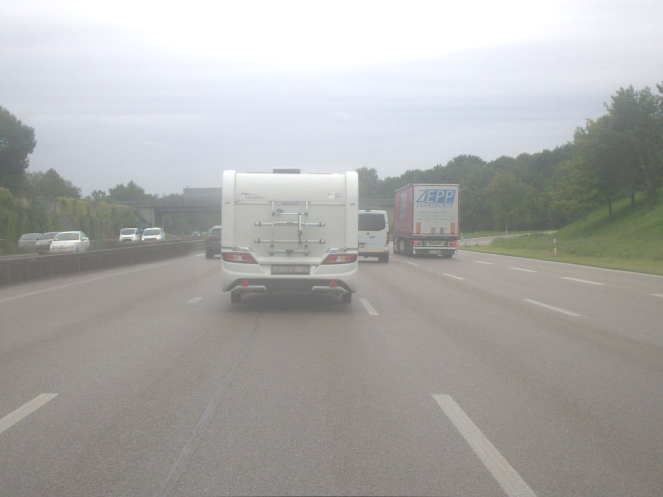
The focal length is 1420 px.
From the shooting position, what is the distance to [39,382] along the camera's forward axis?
1350cm

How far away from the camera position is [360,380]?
1414 cm

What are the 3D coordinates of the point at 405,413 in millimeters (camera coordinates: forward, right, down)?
(11609, 602, 1344)

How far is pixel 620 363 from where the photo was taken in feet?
52.5

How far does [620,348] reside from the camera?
58.7 ft

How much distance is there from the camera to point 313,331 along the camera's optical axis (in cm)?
2031

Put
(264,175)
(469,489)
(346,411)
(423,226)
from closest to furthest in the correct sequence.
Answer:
(469,489), (346,411), (264,175), (423,226)

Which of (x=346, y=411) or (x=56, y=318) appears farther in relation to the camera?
(x=56, y=318)

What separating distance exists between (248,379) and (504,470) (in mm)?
5583

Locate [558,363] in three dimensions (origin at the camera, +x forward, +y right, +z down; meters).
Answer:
(16.03, 2.56, 1.28)

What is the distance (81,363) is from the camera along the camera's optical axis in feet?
50.6

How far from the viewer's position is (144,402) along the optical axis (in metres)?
12.2

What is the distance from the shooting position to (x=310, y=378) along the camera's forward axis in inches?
555

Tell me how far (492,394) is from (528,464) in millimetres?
3572

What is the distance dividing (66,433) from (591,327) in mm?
12453

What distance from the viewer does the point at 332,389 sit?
13.2 m

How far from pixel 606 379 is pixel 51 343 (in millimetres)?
7237

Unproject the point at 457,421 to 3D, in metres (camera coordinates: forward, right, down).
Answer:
(11.11, 0.98, 1.34)

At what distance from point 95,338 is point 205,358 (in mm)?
3049

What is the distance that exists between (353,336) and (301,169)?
5523mm

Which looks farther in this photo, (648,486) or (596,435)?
(596,435)

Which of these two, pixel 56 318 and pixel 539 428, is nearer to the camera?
pixel 539 428

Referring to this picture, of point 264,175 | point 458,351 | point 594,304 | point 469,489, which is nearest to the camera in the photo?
point 469,489
